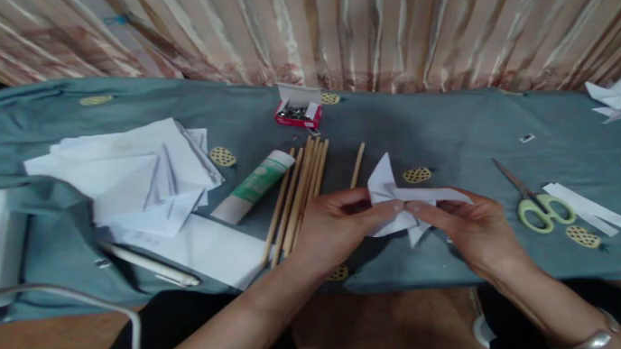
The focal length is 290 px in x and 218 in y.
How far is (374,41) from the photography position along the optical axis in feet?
2.080

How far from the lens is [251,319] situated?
212 mm

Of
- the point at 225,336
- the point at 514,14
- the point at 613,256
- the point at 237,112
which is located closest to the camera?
the point at 225,336

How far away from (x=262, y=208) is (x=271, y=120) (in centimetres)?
16.8

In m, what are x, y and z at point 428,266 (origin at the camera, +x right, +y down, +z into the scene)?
(0.125, 0.129, 0.282)

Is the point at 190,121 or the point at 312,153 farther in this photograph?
the point at 190,121

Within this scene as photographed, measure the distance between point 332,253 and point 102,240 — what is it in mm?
252

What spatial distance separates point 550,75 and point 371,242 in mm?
784

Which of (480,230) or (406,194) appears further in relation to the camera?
(406,194)

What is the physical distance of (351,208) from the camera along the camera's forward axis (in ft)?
0.915

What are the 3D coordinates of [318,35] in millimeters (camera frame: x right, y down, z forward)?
(23, -406, 667)

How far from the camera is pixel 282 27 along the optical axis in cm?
70.0

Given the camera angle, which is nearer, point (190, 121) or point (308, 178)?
point (308, 178)

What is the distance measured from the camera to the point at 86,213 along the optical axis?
343 mm

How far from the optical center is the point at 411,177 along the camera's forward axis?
0.343 metres

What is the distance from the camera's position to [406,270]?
283 mm

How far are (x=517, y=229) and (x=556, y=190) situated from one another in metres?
0.093

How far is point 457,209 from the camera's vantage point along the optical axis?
255 mm

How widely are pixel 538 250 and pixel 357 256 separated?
20.6 centimetres

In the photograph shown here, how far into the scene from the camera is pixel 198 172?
0.361m

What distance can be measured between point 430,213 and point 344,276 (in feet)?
0.427

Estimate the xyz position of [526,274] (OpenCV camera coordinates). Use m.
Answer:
(0.167, 0.103, 0.192)

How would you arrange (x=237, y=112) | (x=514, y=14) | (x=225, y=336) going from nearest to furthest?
(x=225, y=336)
(x=237, y=112)
(x=514, y=14)
